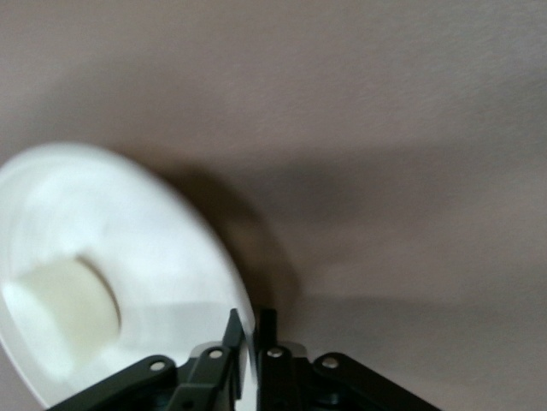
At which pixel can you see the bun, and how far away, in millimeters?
(68,317), 167 millimeters

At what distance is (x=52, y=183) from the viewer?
0.174 meters

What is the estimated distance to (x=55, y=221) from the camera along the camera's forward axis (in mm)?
184

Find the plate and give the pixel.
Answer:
(128, 247)

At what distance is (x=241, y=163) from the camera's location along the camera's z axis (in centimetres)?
14.3

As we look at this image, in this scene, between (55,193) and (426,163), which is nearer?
(426,163)

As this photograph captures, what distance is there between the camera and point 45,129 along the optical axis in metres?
0.186

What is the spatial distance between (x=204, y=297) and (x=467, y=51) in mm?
148

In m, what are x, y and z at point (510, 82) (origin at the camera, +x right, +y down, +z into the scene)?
(0.071, -0.037, 0.099)

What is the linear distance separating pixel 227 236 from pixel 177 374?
0.207 feet

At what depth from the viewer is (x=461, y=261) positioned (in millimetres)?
117

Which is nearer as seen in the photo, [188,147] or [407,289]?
[407,289]

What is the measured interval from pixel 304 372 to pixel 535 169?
0.099m

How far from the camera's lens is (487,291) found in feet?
0.380

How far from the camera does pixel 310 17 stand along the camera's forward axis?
117 mm

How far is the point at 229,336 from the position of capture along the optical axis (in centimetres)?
13.3

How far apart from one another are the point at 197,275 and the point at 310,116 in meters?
0.093

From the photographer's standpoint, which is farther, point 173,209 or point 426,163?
point 173,209

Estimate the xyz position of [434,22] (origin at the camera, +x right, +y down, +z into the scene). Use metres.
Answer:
(0.050, -0.058, 0.103)
